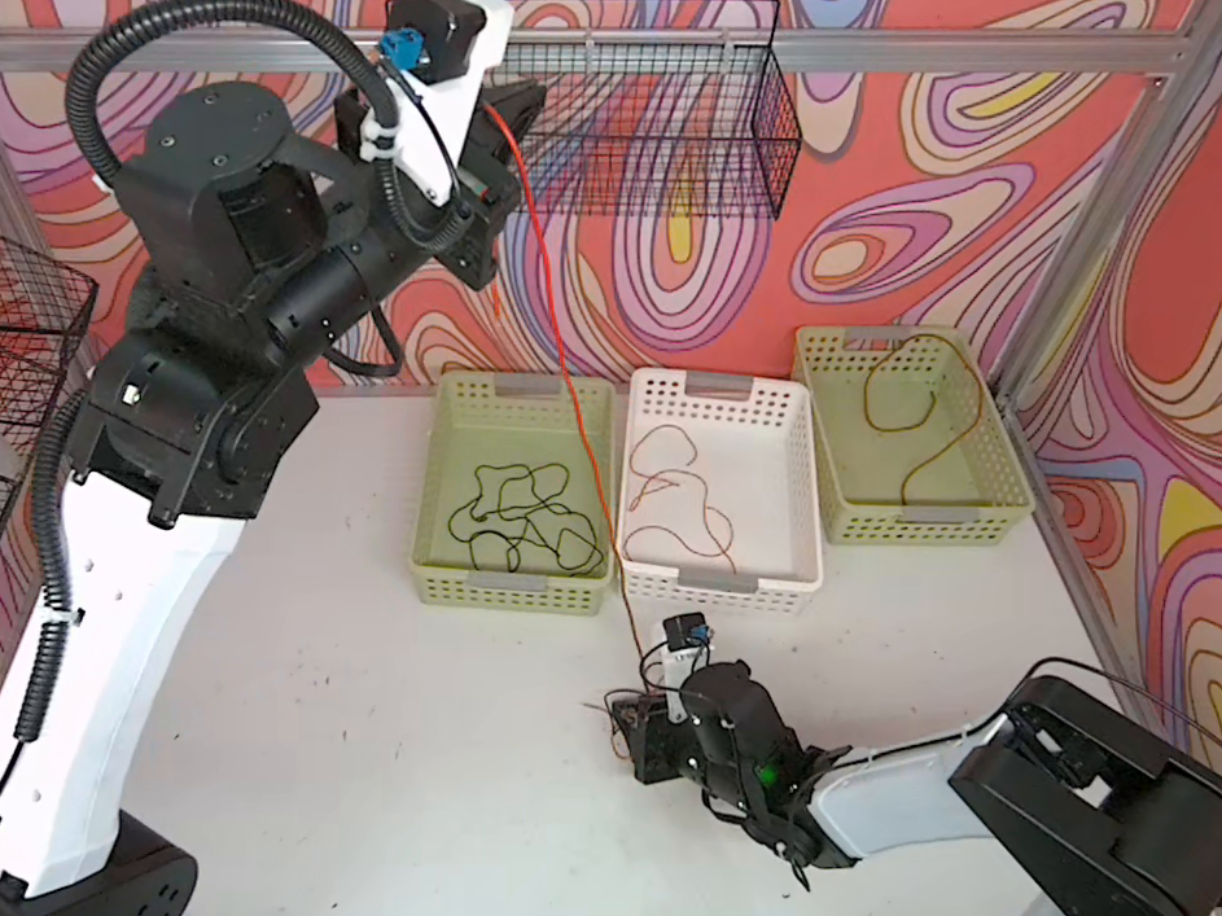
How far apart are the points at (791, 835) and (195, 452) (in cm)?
52.4
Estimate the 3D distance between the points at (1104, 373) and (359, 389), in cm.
90.3
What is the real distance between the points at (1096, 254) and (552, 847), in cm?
90.9
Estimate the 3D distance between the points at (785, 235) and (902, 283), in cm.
17.4
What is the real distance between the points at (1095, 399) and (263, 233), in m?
1.073
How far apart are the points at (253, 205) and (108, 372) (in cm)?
10.0
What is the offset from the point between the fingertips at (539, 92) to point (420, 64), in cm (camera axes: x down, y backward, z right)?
3.8, 12.0, -5.2
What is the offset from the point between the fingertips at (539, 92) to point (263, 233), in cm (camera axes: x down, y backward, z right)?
10.9, 12.8, -11.4
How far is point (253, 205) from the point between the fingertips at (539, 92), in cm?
20.8
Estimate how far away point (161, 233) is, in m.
0.364
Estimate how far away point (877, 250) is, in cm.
115.0
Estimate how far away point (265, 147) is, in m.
0.360
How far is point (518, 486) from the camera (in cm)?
113.1
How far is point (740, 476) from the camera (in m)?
1.148
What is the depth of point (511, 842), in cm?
86.5
